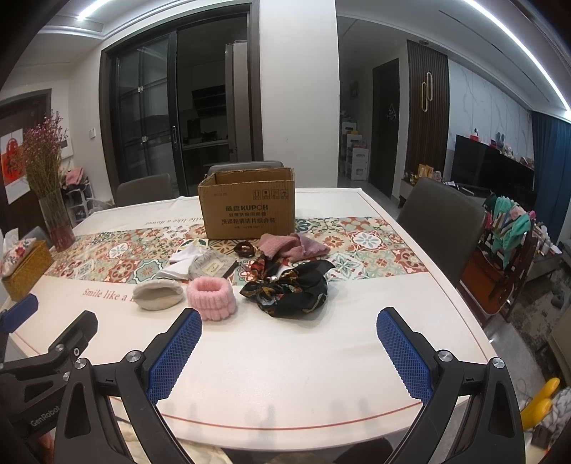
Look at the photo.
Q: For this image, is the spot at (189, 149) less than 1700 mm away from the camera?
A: No
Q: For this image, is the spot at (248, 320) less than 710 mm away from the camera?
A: Yes
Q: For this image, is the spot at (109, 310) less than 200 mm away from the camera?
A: No
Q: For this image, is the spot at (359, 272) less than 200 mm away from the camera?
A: No
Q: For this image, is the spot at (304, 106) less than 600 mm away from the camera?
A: No
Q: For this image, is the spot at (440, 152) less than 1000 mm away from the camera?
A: No
